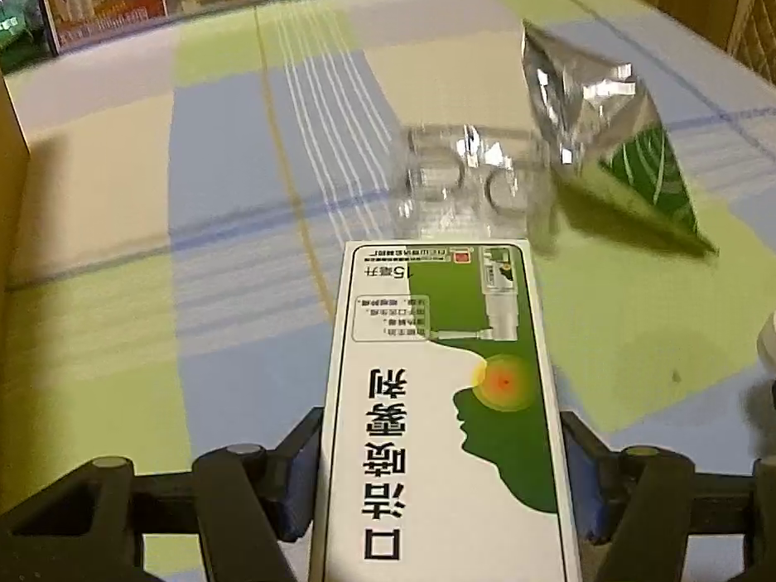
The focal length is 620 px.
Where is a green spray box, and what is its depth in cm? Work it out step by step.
Pixel: (447, 406)
Edge pixels: (323, 422), (560, 425)
Size in pixels = sqrt((560 - 323)^2 + (425 - 422)^2) = 237 px
Real size ≈ 4.6 cm
Distance from the camera = focal length * real size / size in pixels = 620 * 4.6 / 237 = 12.0 cm
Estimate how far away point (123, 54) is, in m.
0.464
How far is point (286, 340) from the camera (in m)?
0.255
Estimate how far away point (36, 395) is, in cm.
22.6
